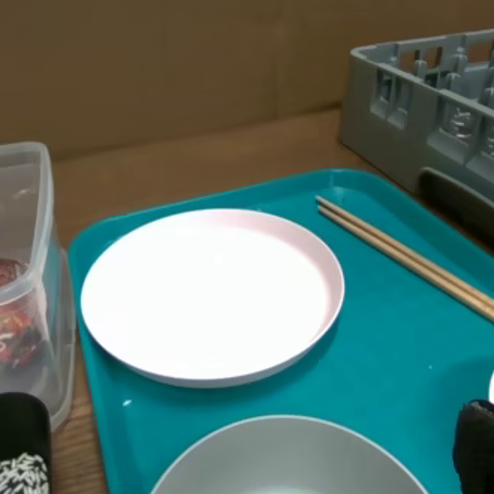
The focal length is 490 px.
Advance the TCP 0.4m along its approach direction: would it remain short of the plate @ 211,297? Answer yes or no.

no

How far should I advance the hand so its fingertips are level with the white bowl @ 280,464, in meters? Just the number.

0.090

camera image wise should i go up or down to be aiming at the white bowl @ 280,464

down

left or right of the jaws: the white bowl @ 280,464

right

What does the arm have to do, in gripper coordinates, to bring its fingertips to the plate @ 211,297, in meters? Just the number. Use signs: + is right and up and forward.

(-0.009, -0.121, 0.238)

